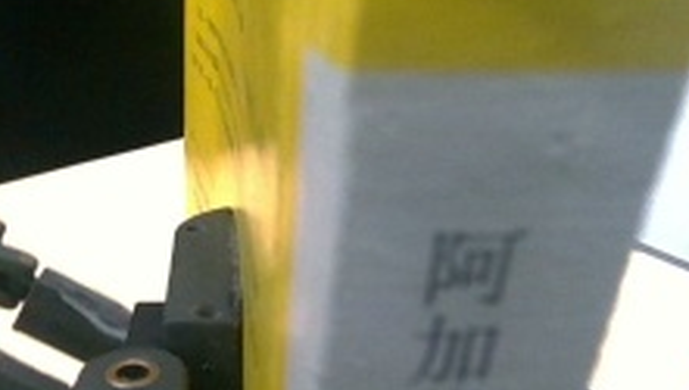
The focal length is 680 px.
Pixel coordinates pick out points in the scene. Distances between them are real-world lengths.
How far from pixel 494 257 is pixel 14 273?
0.692 ft

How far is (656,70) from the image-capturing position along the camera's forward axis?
0.035 metres

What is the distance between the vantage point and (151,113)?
4.945 feet

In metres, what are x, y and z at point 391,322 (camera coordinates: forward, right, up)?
(0.039, 0.002, -0.007)

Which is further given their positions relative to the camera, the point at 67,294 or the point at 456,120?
the point at 67,294

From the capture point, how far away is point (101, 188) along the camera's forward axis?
20.85 inches

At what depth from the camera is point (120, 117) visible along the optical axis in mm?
1432

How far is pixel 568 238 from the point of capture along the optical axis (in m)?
0.039

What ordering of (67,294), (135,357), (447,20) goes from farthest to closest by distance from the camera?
(67,294) > (135,357) > (447,20)

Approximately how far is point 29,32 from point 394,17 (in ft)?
4.339

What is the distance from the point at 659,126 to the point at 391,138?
0.013m

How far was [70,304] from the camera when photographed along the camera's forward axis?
216 millimetres

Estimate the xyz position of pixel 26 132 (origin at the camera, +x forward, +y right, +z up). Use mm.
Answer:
(1257, -624, 125)

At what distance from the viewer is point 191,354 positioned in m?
0.076

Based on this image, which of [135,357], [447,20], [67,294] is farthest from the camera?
[67,294]

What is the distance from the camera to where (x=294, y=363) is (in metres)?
0.041

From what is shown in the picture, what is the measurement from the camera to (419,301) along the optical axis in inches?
1.52

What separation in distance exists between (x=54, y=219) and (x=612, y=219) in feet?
1.610

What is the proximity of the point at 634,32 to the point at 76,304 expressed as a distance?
0.705 feet

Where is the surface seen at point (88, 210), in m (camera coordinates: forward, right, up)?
(0.494, -0.195, -0.012)

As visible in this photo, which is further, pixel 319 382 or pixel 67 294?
pixel 67 294
